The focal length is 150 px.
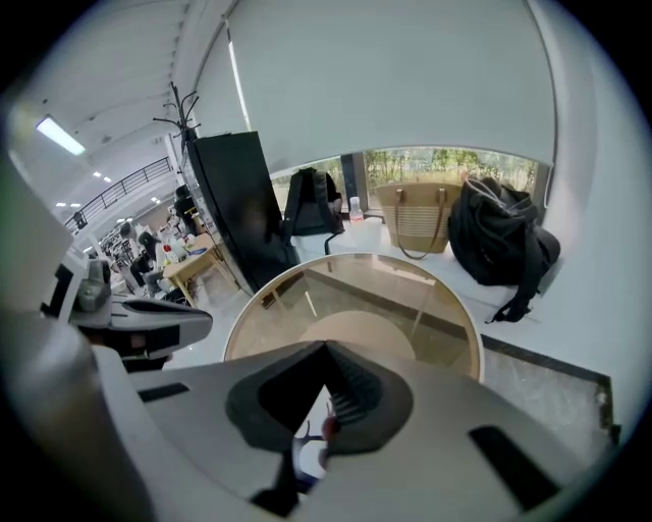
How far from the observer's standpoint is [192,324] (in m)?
0.12

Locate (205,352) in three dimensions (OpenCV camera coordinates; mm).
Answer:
(-859, 636, 823)

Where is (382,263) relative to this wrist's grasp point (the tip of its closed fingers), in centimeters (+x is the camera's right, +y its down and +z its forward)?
(19.5, -4.8, 40.0)

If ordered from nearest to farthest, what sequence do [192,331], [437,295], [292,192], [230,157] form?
[192,331]
[437,295]
[230,157]
[292,192]

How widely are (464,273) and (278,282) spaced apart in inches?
26.04

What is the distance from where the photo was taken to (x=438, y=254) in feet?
1.79

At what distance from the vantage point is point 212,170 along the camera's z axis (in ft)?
1.82

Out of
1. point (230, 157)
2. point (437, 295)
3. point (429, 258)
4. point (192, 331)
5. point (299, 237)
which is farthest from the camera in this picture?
point (299, 237)

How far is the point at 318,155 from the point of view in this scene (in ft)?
2.46

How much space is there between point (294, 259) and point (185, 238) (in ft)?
3.84

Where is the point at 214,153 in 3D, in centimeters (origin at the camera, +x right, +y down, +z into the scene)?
(-52.5, -50.6, 53.3)

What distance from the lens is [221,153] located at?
55.9 cm

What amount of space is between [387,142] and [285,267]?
0.94 metres

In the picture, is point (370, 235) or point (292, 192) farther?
point (292, 192)

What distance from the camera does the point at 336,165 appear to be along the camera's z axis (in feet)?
2.74

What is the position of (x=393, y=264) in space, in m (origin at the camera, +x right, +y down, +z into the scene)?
(0.220, 0.009, 0.486)

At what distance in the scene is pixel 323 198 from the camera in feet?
2.59

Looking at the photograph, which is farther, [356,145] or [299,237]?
[299,237]

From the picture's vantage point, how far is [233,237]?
2.383 ft

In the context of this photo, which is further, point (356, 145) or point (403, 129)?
point (356, 145)

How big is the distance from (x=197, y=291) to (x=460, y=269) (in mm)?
2107

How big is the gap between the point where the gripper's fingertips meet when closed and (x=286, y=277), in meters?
0.45

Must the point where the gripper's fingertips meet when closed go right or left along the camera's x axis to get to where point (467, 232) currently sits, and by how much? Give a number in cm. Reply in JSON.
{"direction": "right", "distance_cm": 39.7}

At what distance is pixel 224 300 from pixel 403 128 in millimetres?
1632

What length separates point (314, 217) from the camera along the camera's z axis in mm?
833

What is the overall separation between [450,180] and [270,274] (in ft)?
4.05

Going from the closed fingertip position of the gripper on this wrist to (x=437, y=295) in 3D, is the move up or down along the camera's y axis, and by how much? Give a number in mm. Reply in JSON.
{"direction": "down", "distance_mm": 40}
